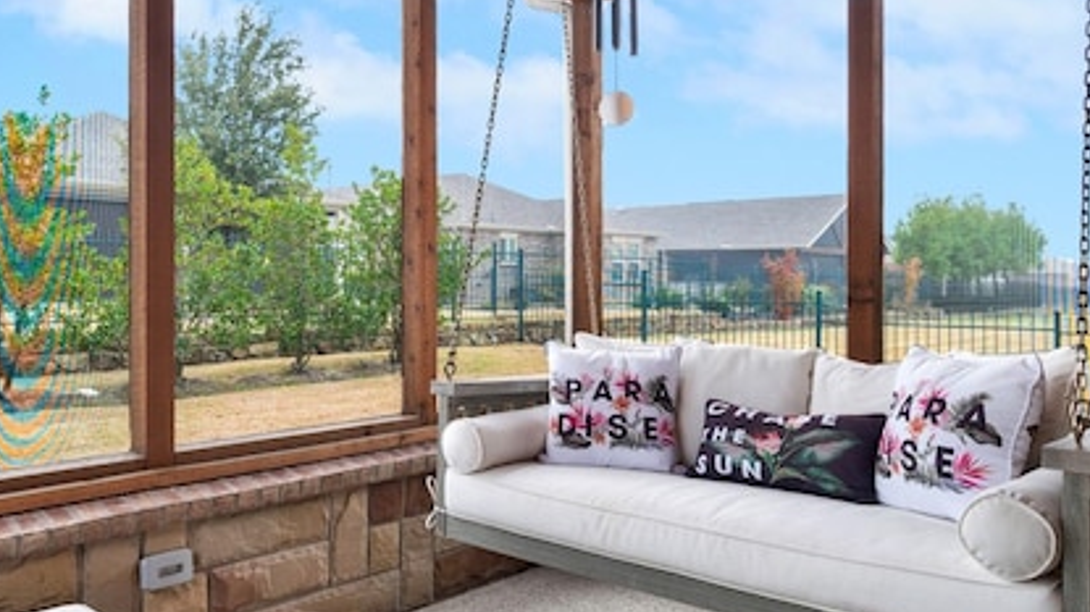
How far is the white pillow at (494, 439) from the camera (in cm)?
323.0
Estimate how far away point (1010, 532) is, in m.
2.033
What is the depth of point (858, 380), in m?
3.100
